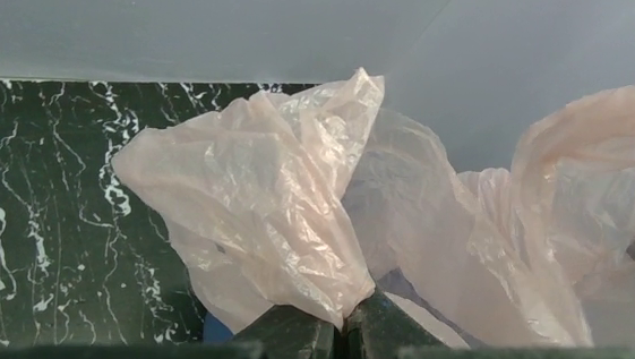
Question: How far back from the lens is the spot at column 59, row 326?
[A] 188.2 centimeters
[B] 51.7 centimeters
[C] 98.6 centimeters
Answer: B

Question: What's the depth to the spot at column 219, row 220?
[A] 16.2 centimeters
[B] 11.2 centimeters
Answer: B

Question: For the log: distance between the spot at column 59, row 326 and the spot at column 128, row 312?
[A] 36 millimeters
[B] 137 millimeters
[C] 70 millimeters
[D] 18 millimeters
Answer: C

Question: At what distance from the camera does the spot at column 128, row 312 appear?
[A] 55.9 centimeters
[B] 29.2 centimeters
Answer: A

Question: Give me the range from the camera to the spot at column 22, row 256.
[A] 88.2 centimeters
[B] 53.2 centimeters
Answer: B

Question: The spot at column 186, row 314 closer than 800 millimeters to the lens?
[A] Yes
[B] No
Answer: A

